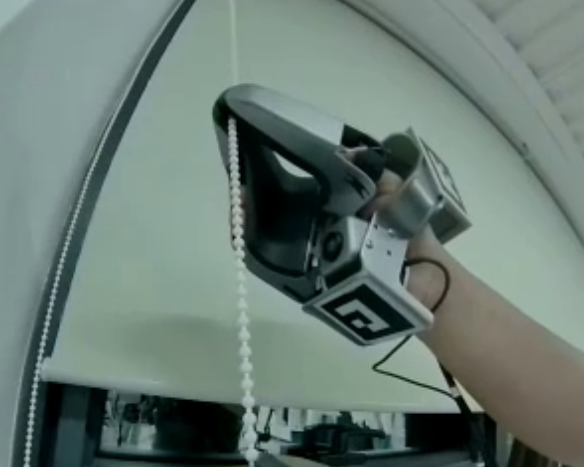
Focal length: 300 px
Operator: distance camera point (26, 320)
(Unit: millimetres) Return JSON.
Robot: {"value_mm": 202}
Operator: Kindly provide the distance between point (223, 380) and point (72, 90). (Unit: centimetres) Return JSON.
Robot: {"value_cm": 40.8}
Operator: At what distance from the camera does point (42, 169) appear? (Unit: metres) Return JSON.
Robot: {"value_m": 0.268}
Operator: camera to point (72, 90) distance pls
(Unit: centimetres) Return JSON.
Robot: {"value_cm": 32.9}
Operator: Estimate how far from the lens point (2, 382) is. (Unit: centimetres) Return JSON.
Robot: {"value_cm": 16.5}
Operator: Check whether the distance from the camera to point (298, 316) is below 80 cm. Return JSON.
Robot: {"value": true}
